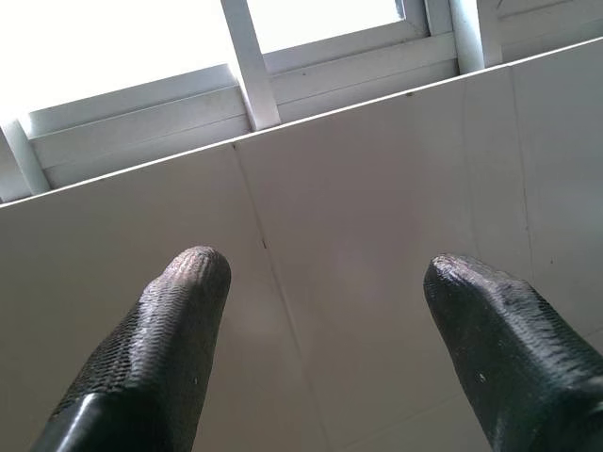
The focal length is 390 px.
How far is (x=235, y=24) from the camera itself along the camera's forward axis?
0.820 ft

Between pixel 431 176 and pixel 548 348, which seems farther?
pixel 431 176

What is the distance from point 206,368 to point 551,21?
0.42m

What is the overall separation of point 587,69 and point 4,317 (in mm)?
404

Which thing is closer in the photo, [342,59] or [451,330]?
[451,330]

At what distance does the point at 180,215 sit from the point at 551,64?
0.27 metres

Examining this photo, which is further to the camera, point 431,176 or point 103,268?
point 431,176

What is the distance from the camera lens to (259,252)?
23.7 cm

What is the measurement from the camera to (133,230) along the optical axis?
0.709 feet

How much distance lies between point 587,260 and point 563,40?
20.4cm

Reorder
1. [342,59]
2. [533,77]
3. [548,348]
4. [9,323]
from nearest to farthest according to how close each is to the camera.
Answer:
[548,348] < [9,323] < [533,77] < [342,59]

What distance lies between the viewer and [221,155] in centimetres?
21.9

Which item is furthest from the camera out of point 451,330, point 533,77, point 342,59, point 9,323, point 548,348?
point 342,59

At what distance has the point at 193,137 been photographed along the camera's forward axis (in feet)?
0.96

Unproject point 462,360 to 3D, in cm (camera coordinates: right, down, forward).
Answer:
(3.4, 2.9, 8.2)

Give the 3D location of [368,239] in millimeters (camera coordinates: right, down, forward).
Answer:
(42, 10, 254)

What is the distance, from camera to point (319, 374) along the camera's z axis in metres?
0.27

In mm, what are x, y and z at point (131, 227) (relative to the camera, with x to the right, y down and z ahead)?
(-98, 1, 215)

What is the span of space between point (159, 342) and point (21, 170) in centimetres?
24.5

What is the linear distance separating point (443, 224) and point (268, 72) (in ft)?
0.57

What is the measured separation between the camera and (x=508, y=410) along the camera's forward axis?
66 mm

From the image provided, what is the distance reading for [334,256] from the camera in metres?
0.25

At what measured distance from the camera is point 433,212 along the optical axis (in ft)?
0.86
